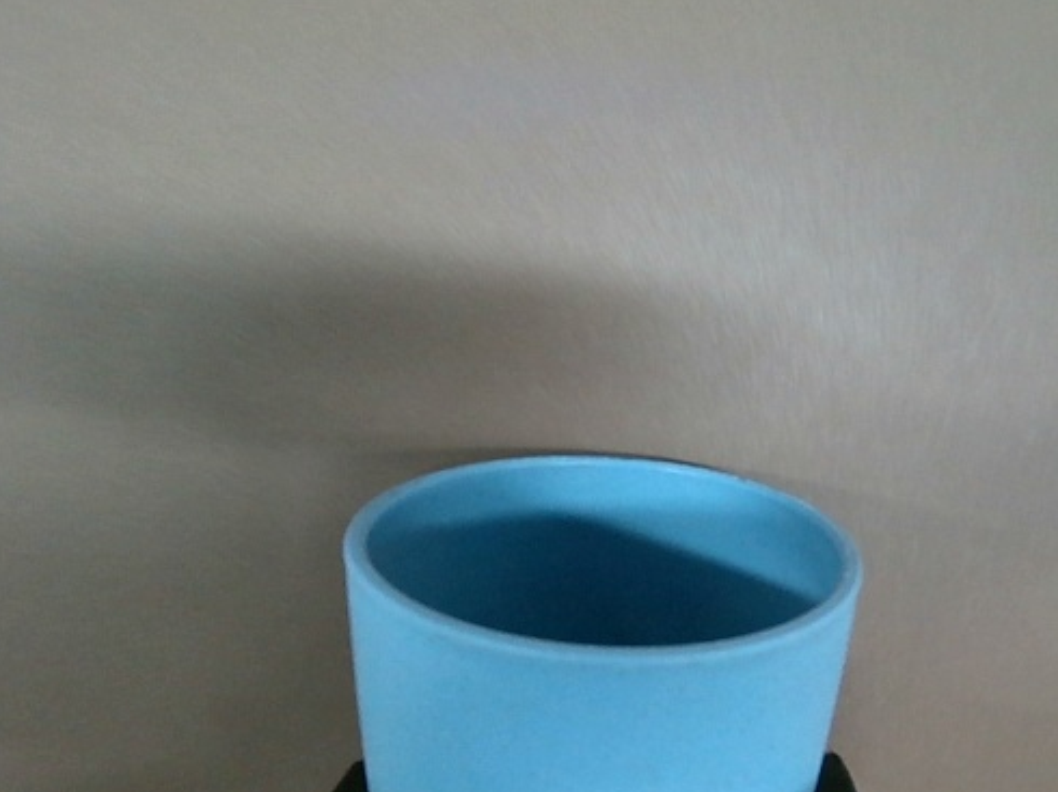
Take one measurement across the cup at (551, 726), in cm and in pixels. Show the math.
Real size ≈ 7.0 cm
Edge pixels: (361, 726), (828, 726)
Size in pixels = 828 - 361 = 467 px
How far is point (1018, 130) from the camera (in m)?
0.164
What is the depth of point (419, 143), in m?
0.154
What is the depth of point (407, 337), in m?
0.161
